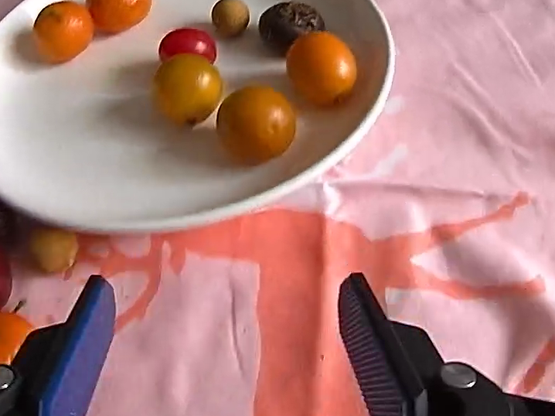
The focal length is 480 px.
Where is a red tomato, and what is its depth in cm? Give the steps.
Position in the image: (186, 44)
Opposite edges: (159, 43), (216, 45)
Apparent size = sqrt((216 - 159)^2 + (45 - 43)^2) = 57 px
Actual size ≈ 3.3 cm
Distance = focal length * actual size / apparent size = 480 * 3.3 / 57 = 27.8 cm
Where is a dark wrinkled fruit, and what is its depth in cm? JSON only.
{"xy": [291, 22], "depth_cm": 26.8}
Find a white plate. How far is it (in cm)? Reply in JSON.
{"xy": [51, 169], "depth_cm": 24.0}
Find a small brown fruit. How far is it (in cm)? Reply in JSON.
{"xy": [230, 17], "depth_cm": 28.6}
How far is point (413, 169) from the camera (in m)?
0.23
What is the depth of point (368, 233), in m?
0.21
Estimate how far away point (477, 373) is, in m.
0.07
